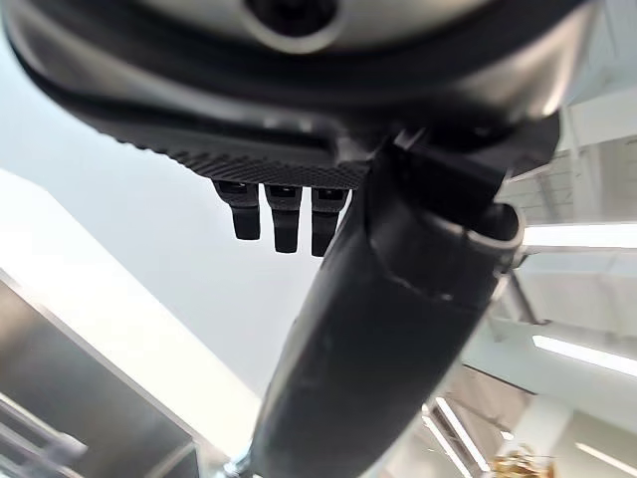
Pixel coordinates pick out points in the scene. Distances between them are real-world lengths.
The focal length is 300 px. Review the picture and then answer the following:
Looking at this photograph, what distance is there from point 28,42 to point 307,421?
0.084 meters

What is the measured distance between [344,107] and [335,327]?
0.040 metres

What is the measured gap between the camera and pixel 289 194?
131 millimetres

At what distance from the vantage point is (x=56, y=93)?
0.159 feet

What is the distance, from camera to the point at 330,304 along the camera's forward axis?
60 mm

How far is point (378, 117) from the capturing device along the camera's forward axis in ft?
0.160

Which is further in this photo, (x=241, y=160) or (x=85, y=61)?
(x=241, y=160)

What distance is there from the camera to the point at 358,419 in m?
0.067

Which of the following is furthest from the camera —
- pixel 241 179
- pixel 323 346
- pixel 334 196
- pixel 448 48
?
pixel 334 196

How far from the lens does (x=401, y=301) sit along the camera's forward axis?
5.5cm

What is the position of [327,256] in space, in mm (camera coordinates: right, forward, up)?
(-1, 65, -1)

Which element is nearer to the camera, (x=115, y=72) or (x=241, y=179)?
(x=115, y=72)

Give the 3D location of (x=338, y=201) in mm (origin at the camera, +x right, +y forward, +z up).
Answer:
(3, 127, 21)

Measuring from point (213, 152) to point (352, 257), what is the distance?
36 mm

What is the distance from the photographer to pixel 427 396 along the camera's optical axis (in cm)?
6.2

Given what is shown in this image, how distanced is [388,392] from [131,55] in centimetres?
7.2

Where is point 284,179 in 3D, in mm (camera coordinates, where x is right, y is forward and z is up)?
(-14, 88, 21)

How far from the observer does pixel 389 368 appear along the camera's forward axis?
0.199ft

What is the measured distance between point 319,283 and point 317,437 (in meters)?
0.038

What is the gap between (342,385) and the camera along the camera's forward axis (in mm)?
65

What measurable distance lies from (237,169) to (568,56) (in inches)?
2.74

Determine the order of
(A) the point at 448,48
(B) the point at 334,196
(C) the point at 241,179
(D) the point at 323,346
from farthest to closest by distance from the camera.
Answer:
(B) the point at 334,196 → (C) the point at 241,179 → (D) the point at 323,346 → (A) the point at 448,48

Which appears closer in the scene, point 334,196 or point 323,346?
point 323,346
